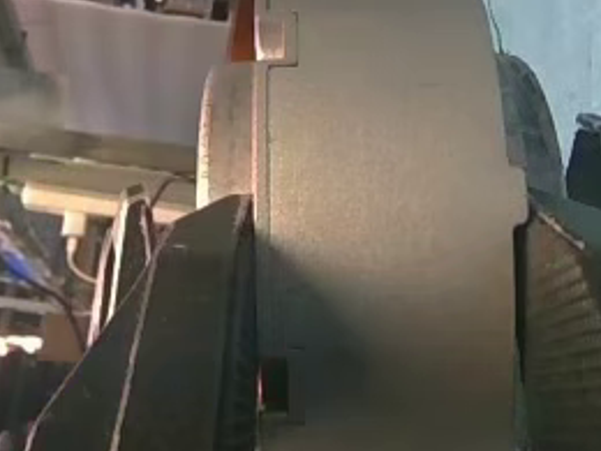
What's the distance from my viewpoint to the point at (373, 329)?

0.090 meters

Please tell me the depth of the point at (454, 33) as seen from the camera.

0.099 meters

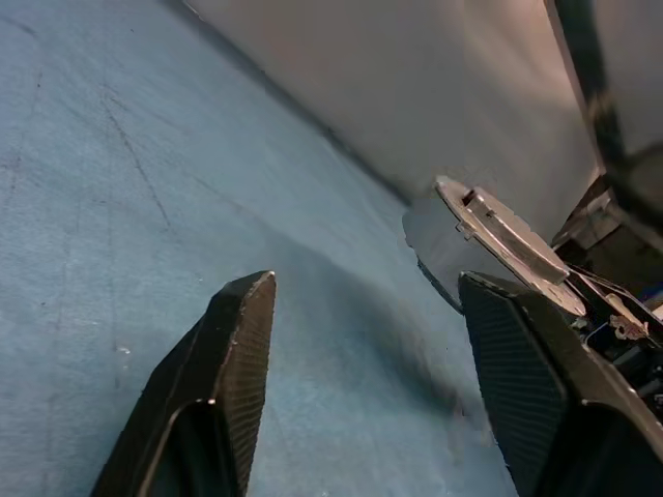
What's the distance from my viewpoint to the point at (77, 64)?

0.180 meters

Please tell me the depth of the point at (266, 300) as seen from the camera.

0.106 meters

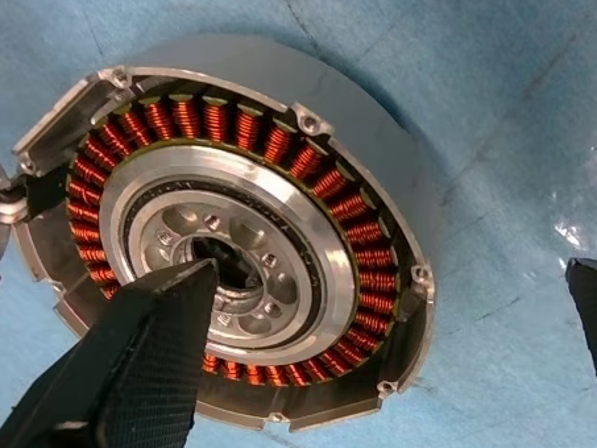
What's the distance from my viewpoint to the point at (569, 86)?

0.098 meters

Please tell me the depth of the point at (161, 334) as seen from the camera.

0.078 meters

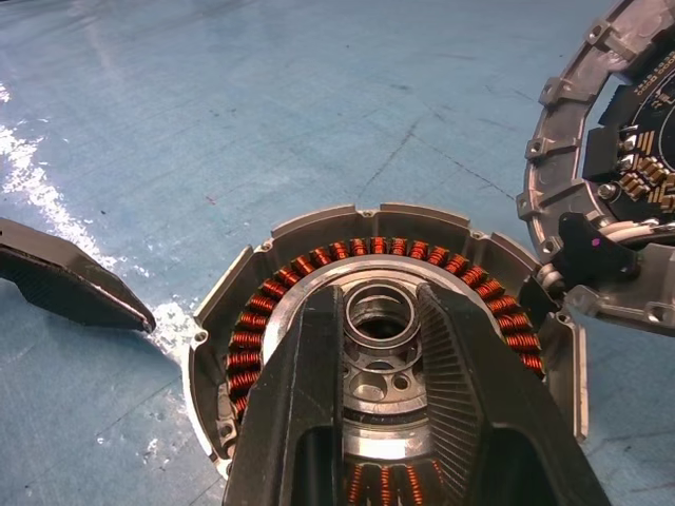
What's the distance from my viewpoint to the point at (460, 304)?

0.086 meters

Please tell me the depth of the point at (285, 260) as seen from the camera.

0.130 meters

